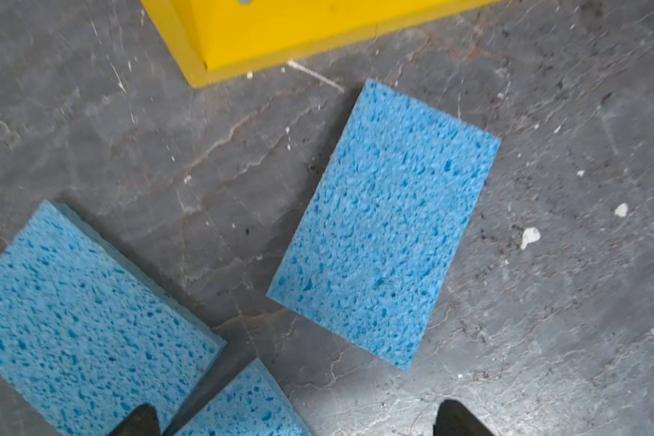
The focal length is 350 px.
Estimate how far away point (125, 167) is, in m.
0.20
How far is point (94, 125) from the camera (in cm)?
20.4
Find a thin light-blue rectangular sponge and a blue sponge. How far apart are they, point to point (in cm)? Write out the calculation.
Thin light-blue rectangular sponge: pixel (66, 319), depth ≈ 17.8 cm
Blue sponge: pixel (359, 276), depth ≈ 17.4 cm
Offset across the image ≈ 15.1 cm
Depth offset = 17.8 − 17.4 = 0.4 cm
Total distance = √(offset across the image² + depth offset²) = √(15.1² + 0.4²) = 15.1 cm
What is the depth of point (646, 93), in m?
0.20
